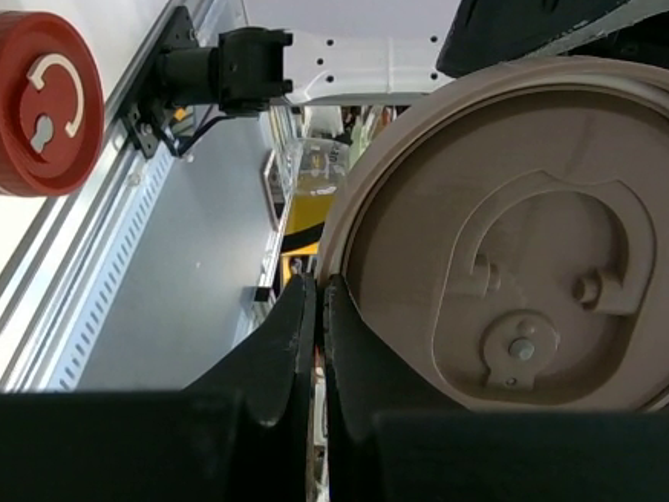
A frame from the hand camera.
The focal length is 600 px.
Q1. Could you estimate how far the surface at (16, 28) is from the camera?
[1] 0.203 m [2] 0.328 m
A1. 2

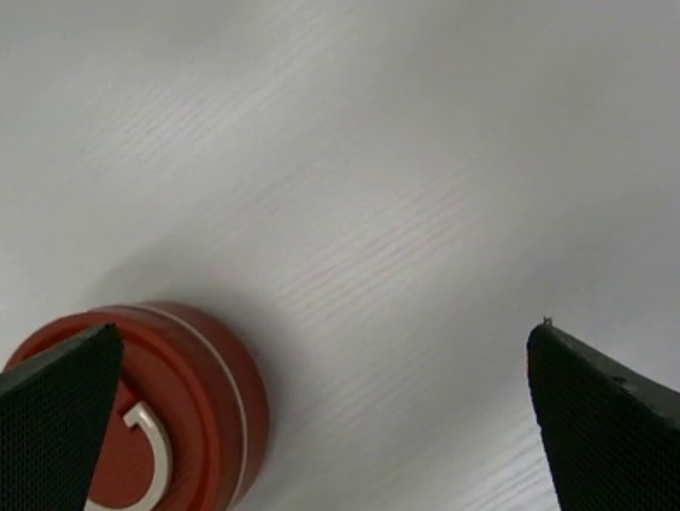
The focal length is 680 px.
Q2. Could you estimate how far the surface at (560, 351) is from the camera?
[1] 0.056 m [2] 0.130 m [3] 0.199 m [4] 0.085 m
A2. 2

